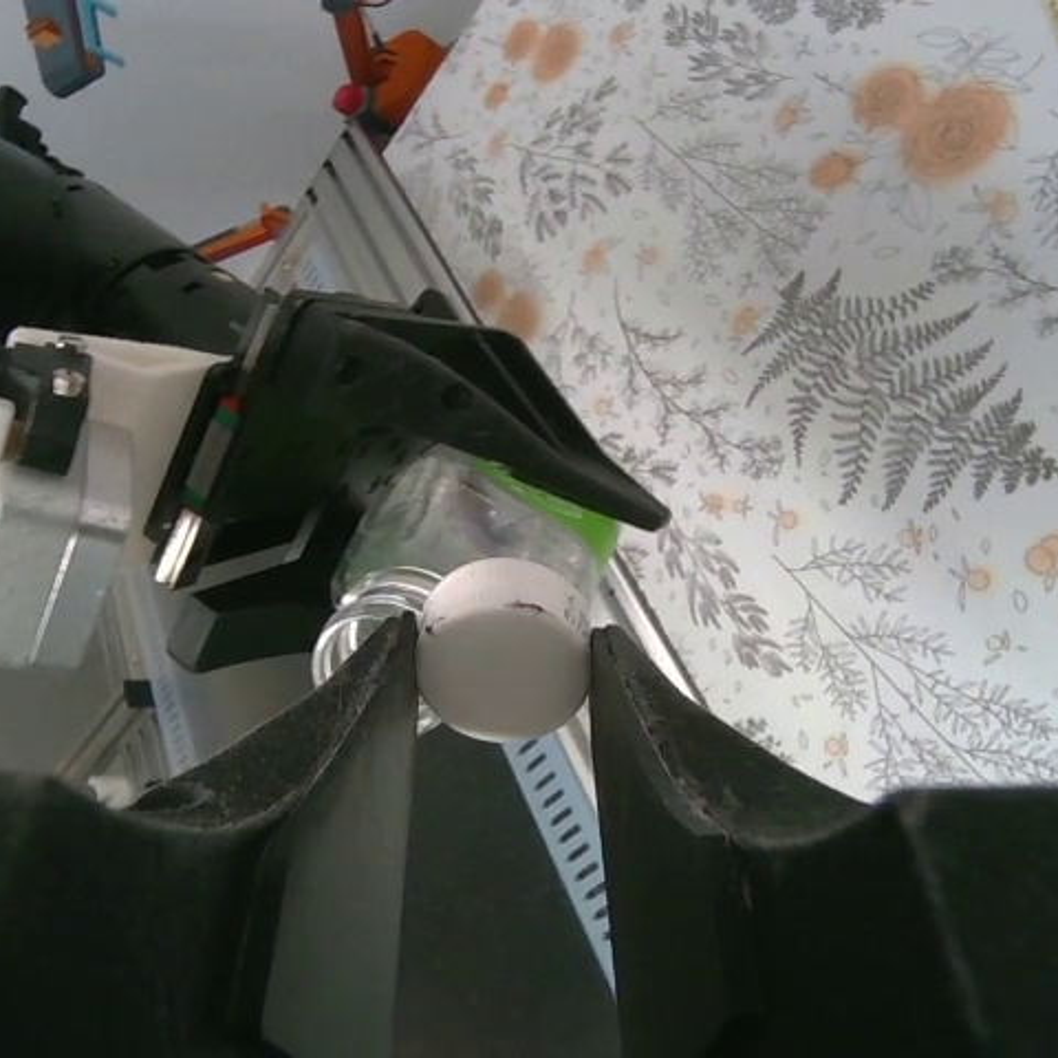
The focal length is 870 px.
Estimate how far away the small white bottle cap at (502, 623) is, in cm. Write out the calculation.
True size ≈ 3.0 cm
Opposite edges: (502, 558), (502, 739)
Apparent size = 739 − 558 = 181 px
Depth = focal length × true size / apparent size = 870 × 3.0 / 181 = 14.4 cm
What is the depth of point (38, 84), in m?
0.608
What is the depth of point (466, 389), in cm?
21.7
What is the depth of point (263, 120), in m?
0.696
